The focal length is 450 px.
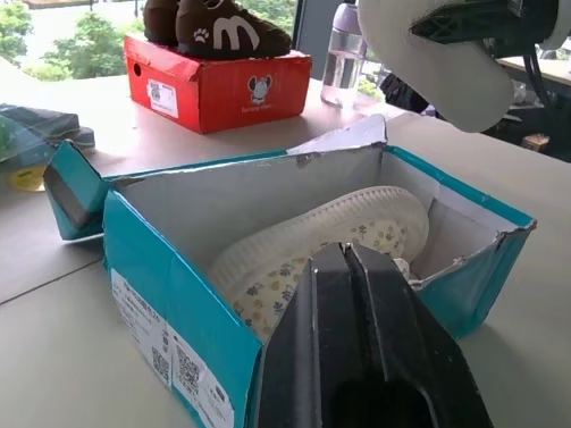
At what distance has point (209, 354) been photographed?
172mm

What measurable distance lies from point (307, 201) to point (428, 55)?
16.5 cm

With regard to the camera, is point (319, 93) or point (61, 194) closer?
point (61, 194)

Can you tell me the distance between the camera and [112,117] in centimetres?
55.2

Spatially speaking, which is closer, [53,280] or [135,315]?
[135,315]

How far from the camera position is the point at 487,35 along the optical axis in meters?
0.332

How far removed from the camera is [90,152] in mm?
457

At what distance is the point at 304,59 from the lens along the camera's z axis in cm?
62.3

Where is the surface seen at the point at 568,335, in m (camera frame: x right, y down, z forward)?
(0.201, 0.087, 0.302)

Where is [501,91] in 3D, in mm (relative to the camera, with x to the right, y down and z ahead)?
(179, -102, 366)

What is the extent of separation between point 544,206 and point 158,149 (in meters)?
0.443

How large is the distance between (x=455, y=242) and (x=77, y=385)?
0.251 metres

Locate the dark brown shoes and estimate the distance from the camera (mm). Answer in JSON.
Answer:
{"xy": [218, 24], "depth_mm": 521}

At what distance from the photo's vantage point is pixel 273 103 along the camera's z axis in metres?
0.608

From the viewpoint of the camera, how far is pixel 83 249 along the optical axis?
1.039ft

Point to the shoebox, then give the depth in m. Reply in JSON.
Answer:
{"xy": [176, 360], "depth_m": 0.199}

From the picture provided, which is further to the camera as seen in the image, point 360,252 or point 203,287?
point 203,287

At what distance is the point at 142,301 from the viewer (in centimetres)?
21.2

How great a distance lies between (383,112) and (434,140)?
125mm
